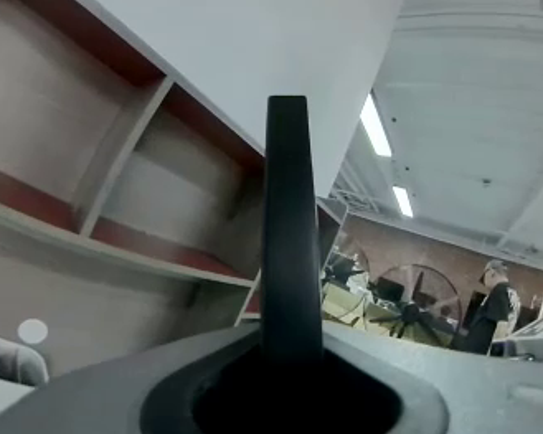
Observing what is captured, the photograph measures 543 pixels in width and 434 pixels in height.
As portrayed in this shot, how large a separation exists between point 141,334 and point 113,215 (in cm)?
26.5

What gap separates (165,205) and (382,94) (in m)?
2.622

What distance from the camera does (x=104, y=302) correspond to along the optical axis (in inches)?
15.82

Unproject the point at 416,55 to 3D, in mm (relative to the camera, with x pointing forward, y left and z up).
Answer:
(1622, -1191, 1334)

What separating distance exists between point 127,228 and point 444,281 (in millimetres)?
2204

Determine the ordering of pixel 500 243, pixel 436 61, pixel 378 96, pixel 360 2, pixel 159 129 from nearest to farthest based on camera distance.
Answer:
pixel 159 129 < pixel 360 2 < pixel 436 61 < pixel 378 96 < pixel 500 243

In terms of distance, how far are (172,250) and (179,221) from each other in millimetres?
79

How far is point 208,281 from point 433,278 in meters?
1.990

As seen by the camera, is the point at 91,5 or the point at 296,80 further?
the point at 296,80

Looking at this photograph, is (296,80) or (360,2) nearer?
(296,80)

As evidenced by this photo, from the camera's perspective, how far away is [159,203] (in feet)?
1.408

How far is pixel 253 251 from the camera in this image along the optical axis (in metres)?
0.496

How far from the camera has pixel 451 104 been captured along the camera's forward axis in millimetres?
1892

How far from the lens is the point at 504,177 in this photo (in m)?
2.316

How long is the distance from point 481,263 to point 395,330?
165.91 inches

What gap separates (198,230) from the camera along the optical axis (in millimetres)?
504

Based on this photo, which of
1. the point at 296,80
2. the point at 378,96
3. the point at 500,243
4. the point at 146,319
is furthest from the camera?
the point at 500,243

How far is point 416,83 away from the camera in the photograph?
6.224 ft

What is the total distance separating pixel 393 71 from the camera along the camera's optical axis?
1.921 meters

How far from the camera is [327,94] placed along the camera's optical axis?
70.5 cm

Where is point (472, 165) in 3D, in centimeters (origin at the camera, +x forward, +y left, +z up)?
(250.0, -248.7, 60.9)

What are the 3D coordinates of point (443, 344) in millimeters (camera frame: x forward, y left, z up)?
(1596, -1322, -1021)

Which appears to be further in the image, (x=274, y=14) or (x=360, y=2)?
(x=360, y=2)
